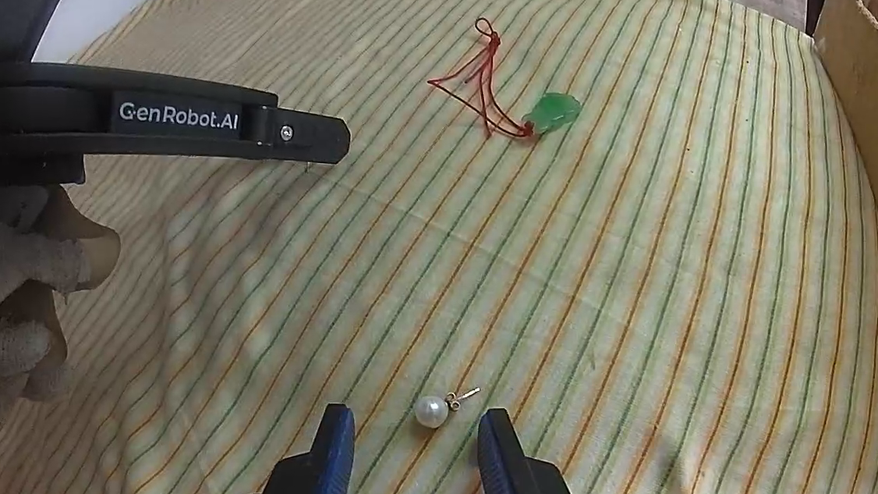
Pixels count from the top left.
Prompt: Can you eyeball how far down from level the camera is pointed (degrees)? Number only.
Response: 54

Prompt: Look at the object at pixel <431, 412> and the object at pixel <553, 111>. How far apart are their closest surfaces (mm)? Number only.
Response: 103

